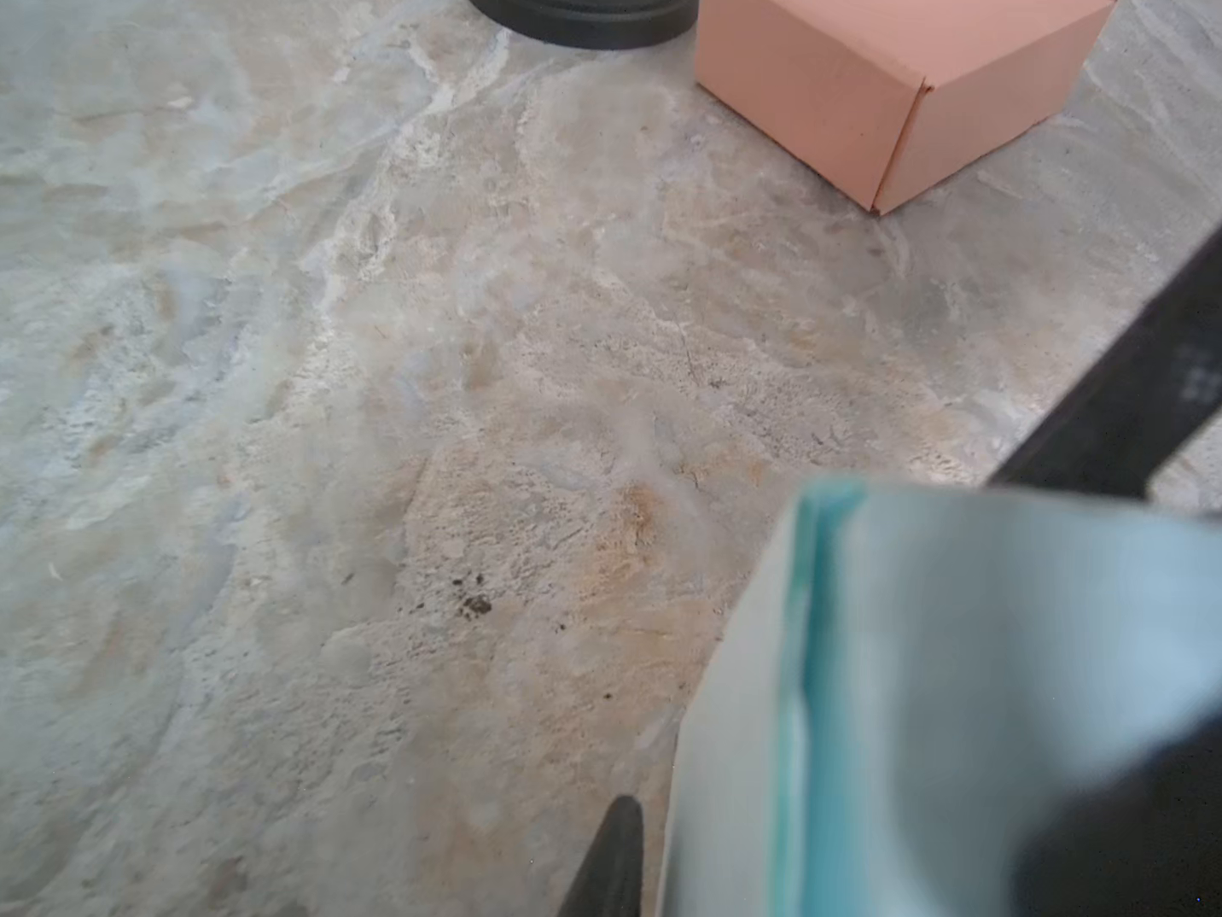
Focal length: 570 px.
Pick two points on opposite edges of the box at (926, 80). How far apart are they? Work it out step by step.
Physical size ≈ 17.2 cm
Edge pixels: (698, 80), (1075, 80)
Apparent size = 1075 - 698 = 377 px
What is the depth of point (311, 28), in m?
0.235
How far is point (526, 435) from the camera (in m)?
0.156
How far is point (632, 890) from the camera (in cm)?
7.4
